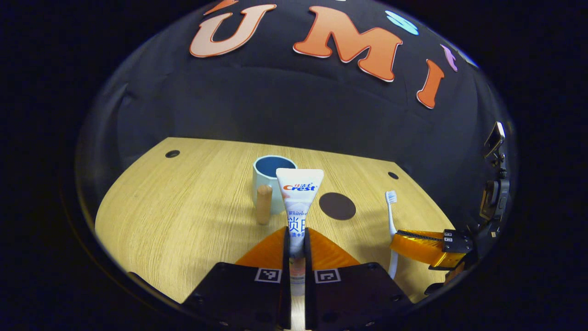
<question>Compute the depth of the white toothpaste tube at pixel 298,198 in camera coordinates. Give it in cm.</question>
<answer>~12.7 centimeters</answer>
<question>Compute the depth of point 252,59 in camera coordinates. Give it in cm.</question>
<answer>~32.6 centimeters</answer>
<question>Compute the depth of point 206,102 in camera coordinates. Give it in cm.</question>
<answer>~40.6 centimeters</answer>
<question>Compute the depth of point 187,138 in camera coordinates. Give it in cm.</question>
<answer>~50.1 centimeters</answer>
<question>Compute the depth of point 404,132 in camera coordinates. Give it in cm.</question>
<answer>~54.6 centimeters</answer>
<question>Compute the depth of point 282,263 in camera coordinates. Give it in cm.</question>
<answer>~7.5 centimeters</answer>
